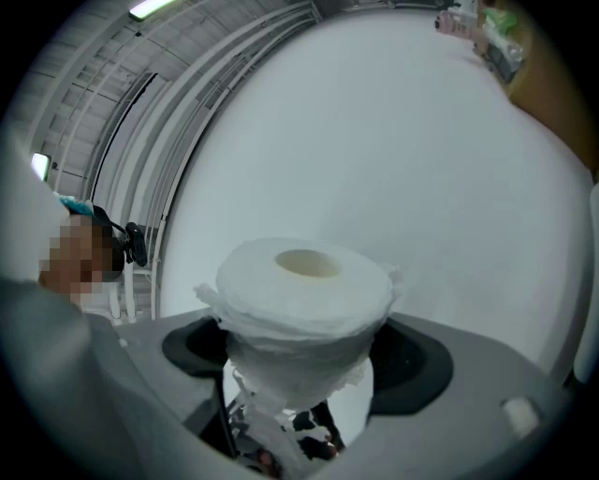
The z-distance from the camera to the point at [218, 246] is 54.7 cm.
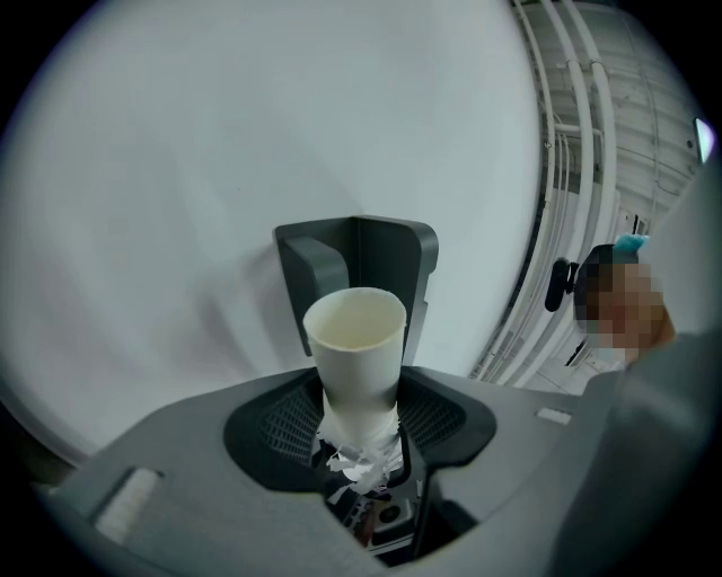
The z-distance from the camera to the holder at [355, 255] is 19.4 cm.
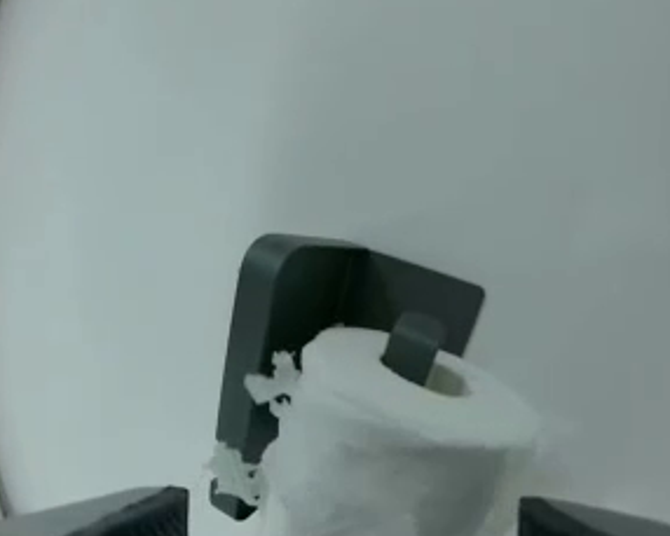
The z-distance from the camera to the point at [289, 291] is 17.0 cm.
